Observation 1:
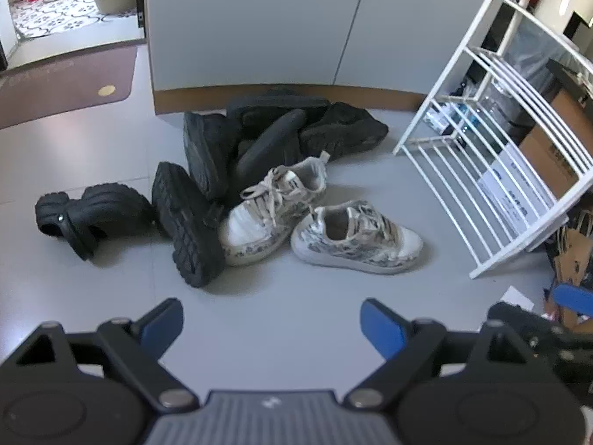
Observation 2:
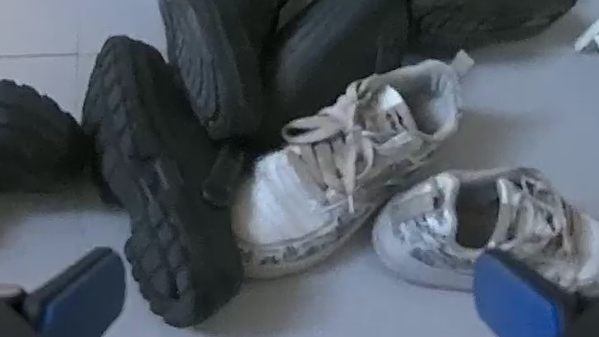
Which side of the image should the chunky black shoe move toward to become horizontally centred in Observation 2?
right
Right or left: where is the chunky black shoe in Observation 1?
left
